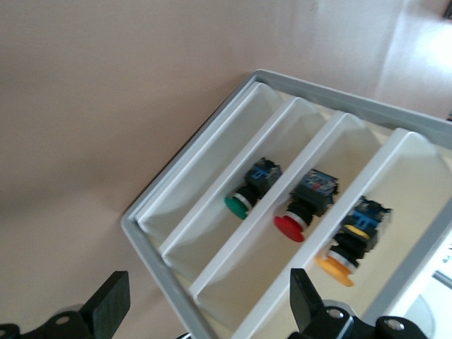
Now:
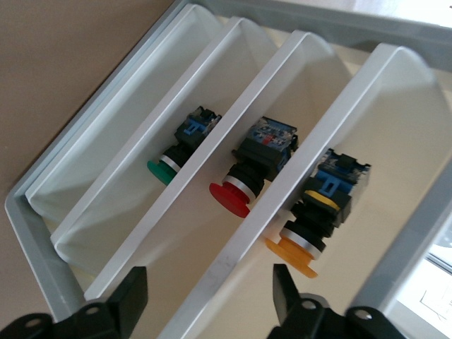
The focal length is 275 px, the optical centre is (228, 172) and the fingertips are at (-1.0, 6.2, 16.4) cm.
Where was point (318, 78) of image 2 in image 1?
[354, 143]
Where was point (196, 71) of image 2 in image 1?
[264, 134]
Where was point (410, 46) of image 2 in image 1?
[418, 131]
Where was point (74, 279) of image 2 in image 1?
[176, 279]
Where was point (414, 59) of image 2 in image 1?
[422, 139]
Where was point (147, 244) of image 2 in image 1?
[231, 258]
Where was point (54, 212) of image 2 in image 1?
[153, 231]
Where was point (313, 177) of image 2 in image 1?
[351, 216]
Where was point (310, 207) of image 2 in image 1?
[348, 237]
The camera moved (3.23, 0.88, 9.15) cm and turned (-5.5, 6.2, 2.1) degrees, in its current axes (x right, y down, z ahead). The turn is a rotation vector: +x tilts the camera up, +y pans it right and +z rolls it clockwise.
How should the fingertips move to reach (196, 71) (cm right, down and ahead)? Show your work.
Match in image 1: (264, 134)
Lens distortion: small
Corrected for the turn = (264, 134) rotated by (5.5, -6.2, -2.1) degrees = (232, 106)
Disparity in x = 232 - 196 = 36 px
Pixels from centre = 232 - 228 = 4 px
Depth = (focal length × move right - pixels from centre × move ahead) / disparity = (275 × 3.23 - 4 × 9.15) / 36 = (888.25 - 36.6) / 36 = 851.65 / 36 = 23.7 cm
Right of the camera = (x - centre x) × depth / focal length = (196 - 228) × 23.7 / 275 = -2.8 cm
Down from the camera = (y - centre y) × depth / focal length = (71 - 172) × 23.7 / 275 = -8.7 cm
From the fingertips = (right, down, depth) - fingertips = (-2.8, -8.7, 23.7) - (-1.0, 6.2, 16.4) = (-1.8, -14.9, 7.3) cm
Between the fingers? no
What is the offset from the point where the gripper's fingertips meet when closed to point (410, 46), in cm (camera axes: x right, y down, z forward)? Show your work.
Match in image 1: (418, 131)
Lens distortion: small
Corrected for the turn = (418, 131) rotated by (5.5, -6.2, -2.1) degrees = (378, 101)
Disparity in y = 101 - 46 = 55 px
Pixels from centre = 101 - 172 = -71 px
Depth = (focal length × move down - pixels from centre × move ahead) / disparity = (275 × 0.88 - (-71) × 9.15) / 55 = (242 - (-649.65)) / 55 = 891.65 / 55 = 16.2 cm
Right of the camera ≈ 10.9 cm
Down from the camera ≈ -7.5 cm
From the fingertips = (right, down, depth) - fingertips = (10.9, -7.5, 16.2) - (-1.0, 6.2, 16.4) = (11.9, -13.7, -0.2) cm
Between the fingers? no
